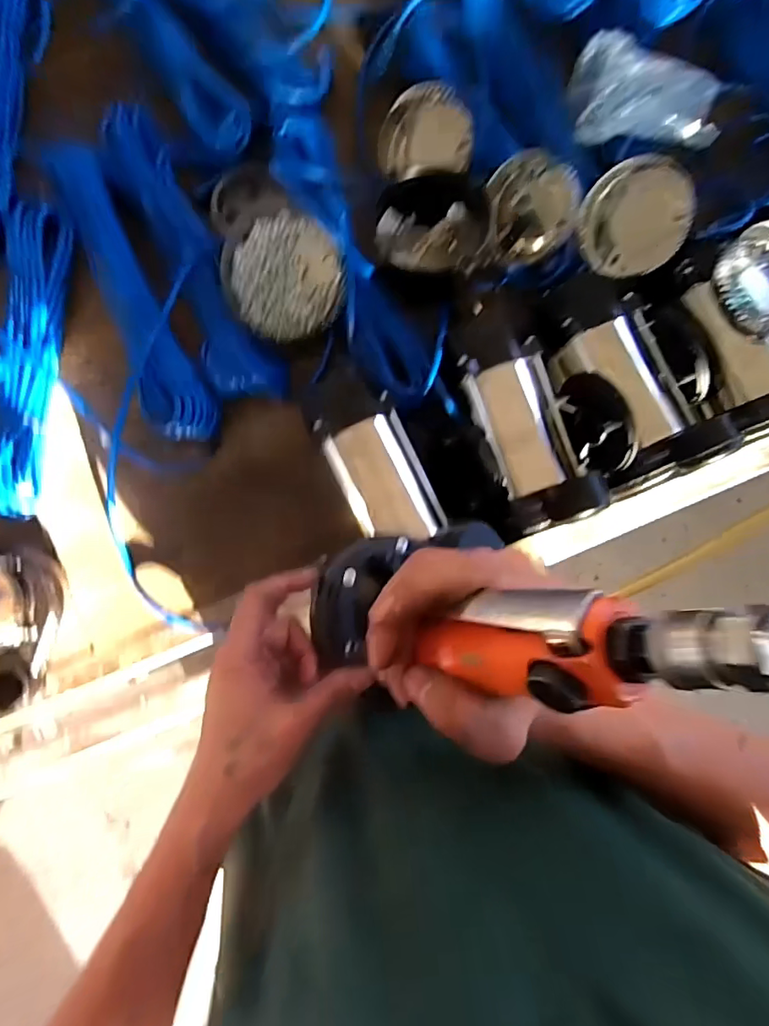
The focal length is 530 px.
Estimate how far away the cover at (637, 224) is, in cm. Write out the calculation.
Edges: (641, 155), (640, 276)
Actual size ≈ 12.6 cm
Size in the image = √((641 − 640)² + (276 − 155)²) = 121 px
Depth = focal length × actual size / size in the image = 530 × 12.6 / 121 = 55.2 cm
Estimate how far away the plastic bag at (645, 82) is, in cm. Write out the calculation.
Edges: (567, 86), (723, 86)
Actual size ≈ 16.8 cm
Size in the image = 723 − 567 = 156 px
Depth = focal length × actual size / size in the image = 530 × 16.8 / 156 = 57.1 cm
